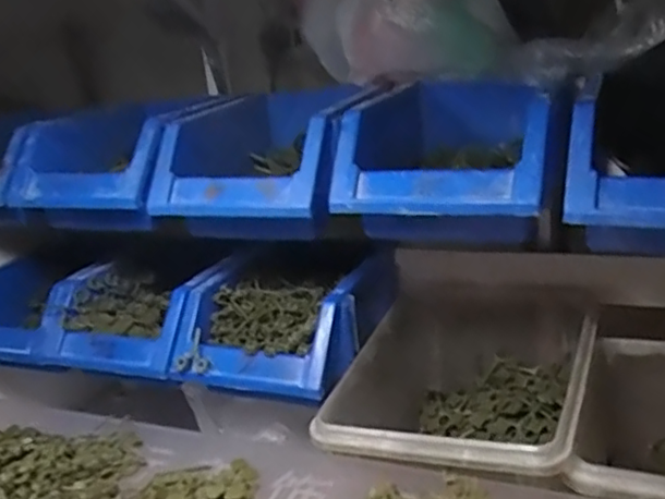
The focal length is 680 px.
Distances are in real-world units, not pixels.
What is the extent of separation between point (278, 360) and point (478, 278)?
19.1cm

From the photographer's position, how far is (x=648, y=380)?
51.3 centimetres

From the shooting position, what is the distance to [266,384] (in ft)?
1.52

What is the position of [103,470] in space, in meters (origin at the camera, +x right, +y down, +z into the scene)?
(-0.146, 0.140, 0.434)

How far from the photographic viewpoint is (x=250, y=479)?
16.65 inches

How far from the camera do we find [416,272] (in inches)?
22.47

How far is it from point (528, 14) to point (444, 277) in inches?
8.38

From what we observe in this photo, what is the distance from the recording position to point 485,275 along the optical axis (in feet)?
1.86

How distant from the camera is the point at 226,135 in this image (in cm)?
53.9

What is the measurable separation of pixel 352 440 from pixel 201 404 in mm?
215

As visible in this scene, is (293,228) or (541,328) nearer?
(293,228)

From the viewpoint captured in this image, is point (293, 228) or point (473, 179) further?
point (293, 228)

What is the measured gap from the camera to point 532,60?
1.593ft

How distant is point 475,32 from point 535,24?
0.05 meters

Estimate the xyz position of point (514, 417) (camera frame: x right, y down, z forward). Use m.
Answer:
(0.140, 0.130, 0.528)

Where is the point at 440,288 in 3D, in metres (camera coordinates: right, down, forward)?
(0.091, 0.032, 0.571)

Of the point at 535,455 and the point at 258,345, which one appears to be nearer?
the point at 535,455

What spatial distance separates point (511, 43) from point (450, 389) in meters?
0.29

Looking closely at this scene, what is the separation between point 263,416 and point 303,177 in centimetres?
23.1

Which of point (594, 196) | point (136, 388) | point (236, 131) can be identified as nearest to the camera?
point (594, 196)

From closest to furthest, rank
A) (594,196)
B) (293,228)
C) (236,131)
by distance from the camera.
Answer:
(594,196), (293,228), (236,131)

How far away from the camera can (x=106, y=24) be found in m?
1.00

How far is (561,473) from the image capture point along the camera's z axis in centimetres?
37.6
